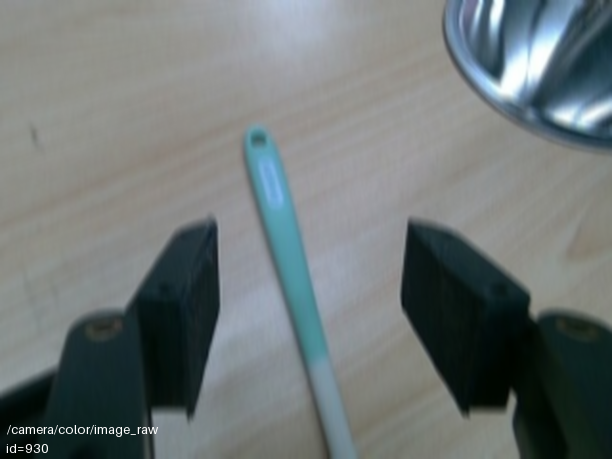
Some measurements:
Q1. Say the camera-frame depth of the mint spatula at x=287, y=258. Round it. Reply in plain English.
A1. Maybe 17 centimeters.

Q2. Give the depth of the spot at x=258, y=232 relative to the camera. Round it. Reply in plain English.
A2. I'd estimate 18 centimeters.

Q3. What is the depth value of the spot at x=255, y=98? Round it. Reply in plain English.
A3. I'd say 21 centimeters.

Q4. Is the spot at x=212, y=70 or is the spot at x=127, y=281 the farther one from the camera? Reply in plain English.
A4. That's the spot at x=212, y=70.

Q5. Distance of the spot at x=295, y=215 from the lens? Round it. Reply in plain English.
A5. 18 centimeters.

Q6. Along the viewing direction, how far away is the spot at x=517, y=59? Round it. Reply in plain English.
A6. About 23 centimeters.

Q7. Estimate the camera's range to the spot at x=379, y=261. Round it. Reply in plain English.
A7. 18 centimeters, roughly.

